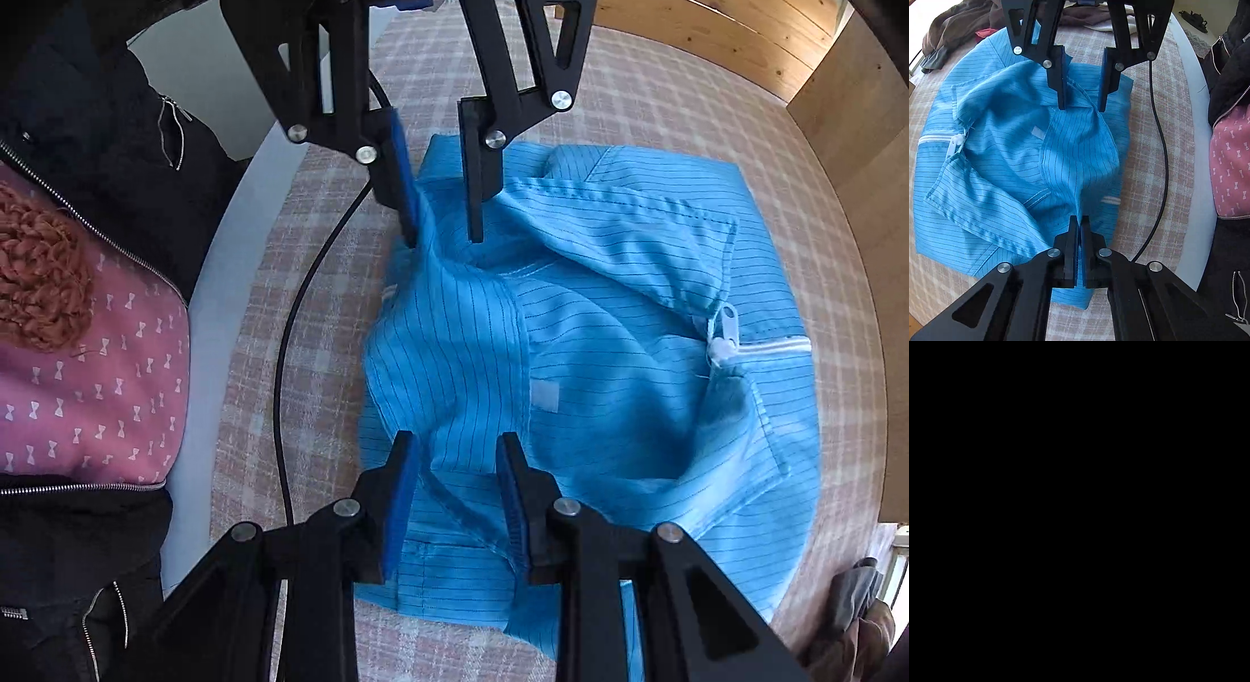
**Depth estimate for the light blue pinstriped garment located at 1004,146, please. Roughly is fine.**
Close to 15 cm.

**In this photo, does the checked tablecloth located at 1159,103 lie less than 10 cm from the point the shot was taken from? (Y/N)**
N.

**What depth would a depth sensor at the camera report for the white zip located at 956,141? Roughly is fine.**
14 cm from the camera.

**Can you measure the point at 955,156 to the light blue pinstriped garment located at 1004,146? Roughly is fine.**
Just about 6 cm.

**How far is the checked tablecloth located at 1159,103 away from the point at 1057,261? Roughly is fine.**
Approximately 23 cm.

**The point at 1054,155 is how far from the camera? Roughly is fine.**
Estimated at 14 cm.

